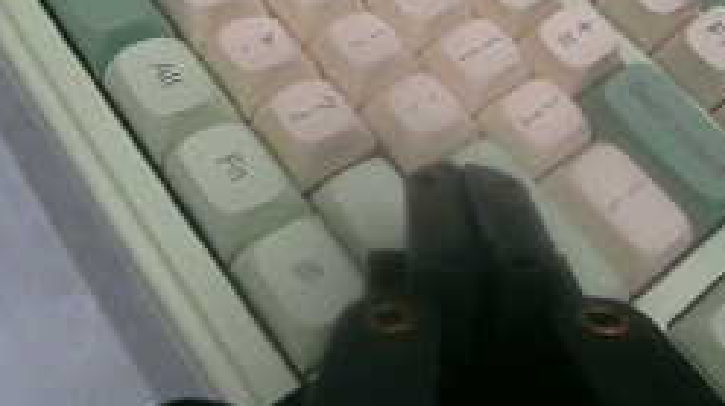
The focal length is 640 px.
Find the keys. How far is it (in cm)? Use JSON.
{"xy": [372, 27], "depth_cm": 13.0}
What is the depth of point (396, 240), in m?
0.098
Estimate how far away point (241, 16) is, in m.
0.128
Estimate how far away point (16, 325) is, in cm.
11.8
